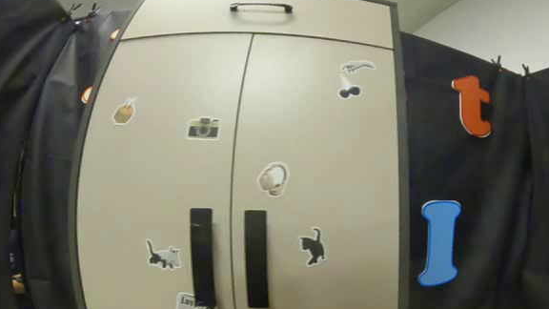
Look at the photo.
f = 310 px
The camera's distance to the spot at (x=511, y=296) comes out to 749 mm.
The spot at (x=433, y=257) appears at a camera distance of 791 mm.
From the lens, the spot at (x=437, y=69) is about 942 mm away.
